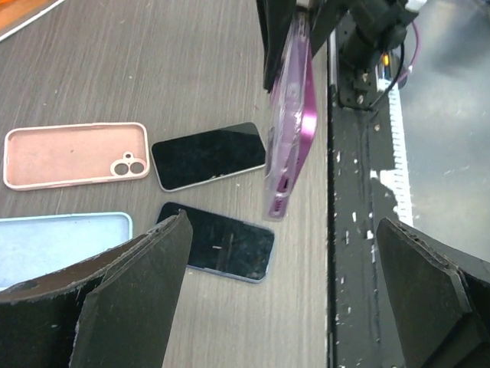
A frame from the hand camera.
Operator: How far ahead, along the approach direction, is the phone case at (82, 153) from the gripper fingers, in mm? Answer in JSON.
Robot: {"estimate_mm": 207}
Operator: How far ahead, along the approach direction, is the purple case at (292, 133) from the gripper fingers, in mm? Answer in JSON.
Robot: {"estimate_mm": 28}
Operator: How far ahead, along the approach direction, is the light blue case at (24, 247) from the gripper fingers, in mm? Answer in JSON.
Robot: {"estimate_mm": 96}
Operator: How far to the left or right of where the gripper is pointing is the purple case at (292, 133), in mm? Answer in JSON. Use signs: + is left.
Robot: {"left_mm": -3}
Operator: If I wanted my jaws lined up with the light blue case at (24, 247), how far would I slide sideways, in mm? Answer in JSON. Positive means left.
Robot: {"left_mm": 288}
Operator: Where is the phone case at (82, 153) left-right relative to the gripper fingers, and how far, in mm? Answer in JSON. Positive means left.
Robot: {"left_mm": 254}
